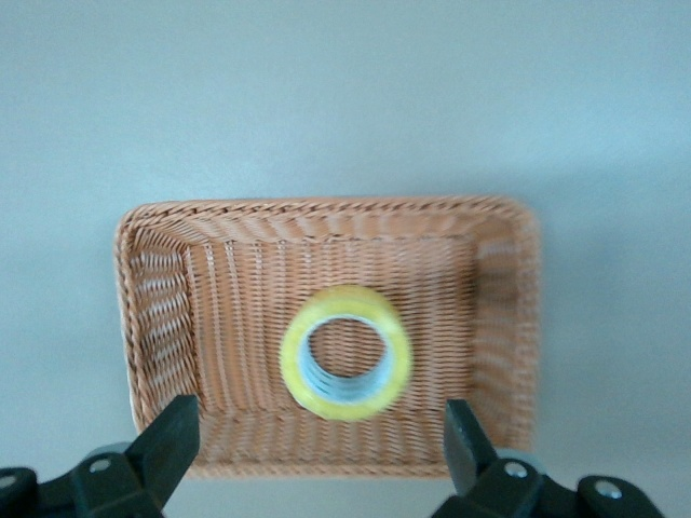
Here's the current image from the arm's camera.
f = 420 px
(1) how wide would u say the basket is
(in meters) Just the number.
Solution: 0.241
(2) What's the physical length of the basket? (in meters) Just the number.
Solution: 0.344
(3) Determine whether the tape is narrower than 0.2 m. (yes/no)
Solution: yes
